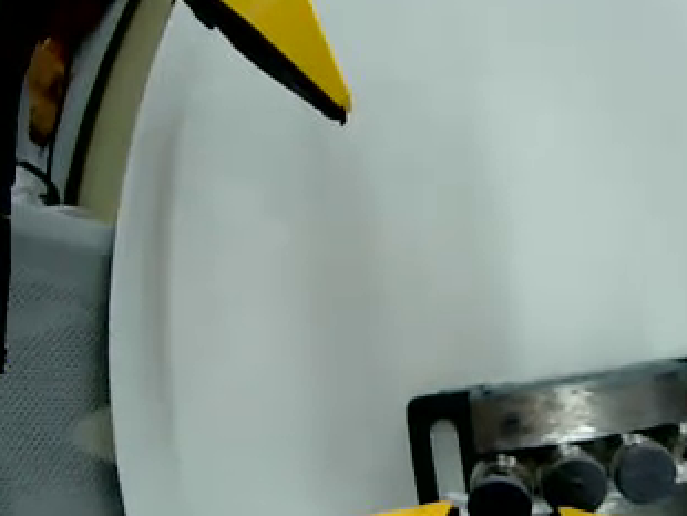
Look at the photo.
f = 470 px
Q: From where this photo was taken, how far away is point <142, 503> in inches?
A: 9.0 in
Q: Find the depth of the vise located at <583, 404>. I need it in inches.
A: 5.2 in
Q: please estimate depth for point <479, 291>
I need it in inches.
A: 7.7 in
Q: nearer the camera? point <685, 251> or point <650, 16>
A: point <685, 251>
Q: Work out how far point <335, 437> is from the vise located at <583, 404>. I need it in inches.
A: 4.4 in
